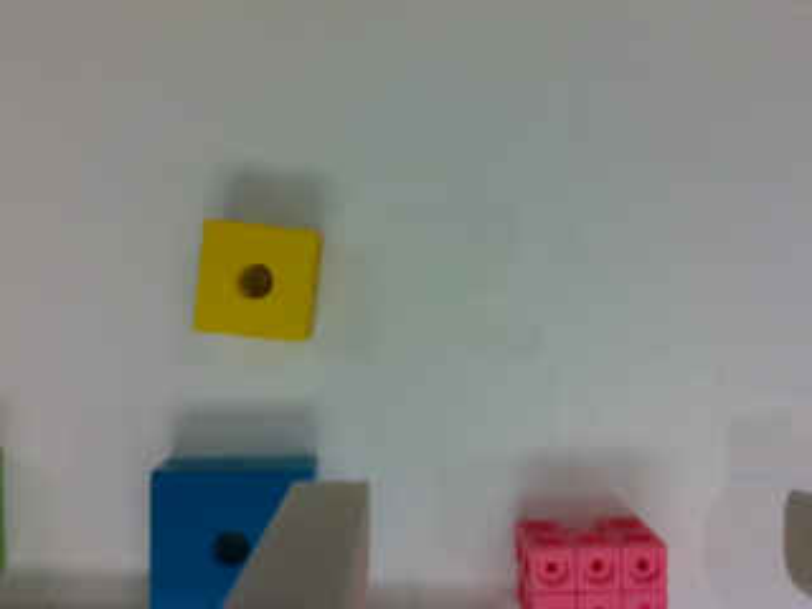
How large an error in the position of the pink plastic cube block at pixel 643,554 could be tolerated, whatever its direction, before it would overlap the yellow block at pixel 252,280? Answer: ~16.0 cm
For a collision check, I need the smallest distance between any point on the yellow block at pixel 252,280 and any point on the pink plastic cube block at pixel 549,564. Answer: ~13.1 cm
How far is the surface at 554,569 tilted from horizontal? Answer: ~3 deg
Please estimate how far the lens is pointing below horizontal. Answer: ~89 deg
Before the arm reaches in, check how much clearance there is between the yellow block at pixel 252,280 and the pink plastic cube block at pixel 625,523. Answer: ~16.1 cm
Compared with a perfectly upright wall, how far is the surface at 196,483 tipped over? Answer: ~90 deg
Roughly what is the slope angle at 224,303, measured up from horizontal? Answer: ~2 deg
